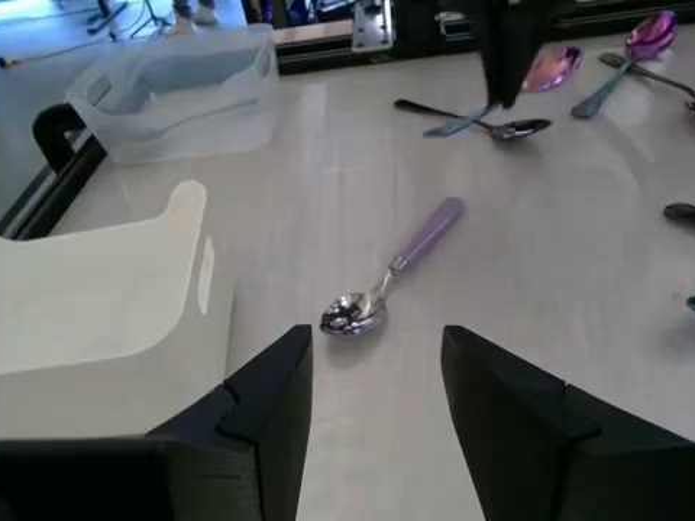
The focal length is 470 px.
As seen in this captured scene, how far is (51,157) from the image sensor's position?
0.54 metres

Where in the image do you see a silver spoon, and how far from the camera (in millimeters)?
(391,275), 333 millimeters

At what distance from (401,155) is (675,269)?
0.24 m

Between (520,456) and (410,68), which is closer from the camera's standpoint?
(520,456)

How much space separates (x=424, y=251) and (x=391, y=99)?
25.5 centimetres

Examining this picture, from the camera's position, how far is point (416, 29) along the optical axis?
22.66 inches

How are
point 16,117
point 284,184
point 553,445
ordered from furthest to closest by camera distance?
point 16,117 > point 284,184 > point 553,445

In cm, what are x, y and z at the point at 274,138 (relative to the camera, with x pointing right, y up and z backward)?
(-7.9, 13.1, -50.0)

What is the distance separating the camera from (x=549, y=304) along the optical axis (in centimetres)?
30.0

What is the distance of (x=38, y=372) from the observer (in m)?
0.21

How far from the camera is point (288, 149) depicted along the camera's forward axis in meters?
0.48

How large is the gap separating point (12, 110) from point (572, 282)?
3.70m

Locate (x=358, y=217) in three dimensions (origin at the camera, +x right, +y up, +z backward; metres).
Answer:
(0.009, 0.035, -0.387)

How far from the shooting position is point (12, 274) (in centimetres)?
32.5

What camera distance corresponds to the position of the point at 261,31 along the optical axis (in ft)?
1.69

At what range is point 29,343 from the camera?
0.32m

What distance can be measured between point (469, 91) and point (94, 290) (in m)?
0.42

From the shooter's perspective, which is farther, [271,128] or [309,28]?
[309,28]
